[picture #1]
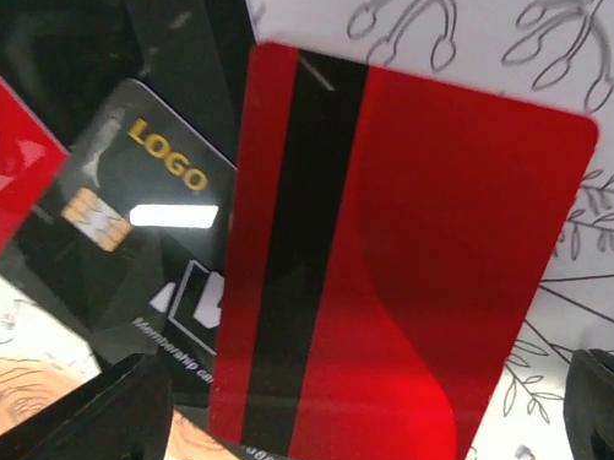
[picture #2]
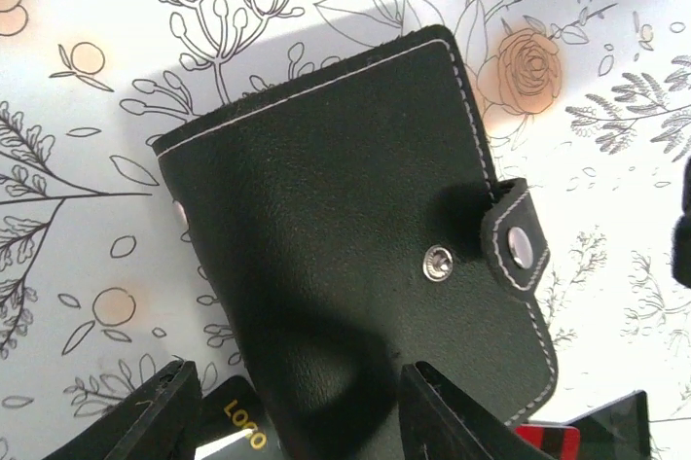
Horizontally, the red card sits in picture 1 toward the right.
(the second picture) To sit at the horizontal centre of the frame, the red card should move left.
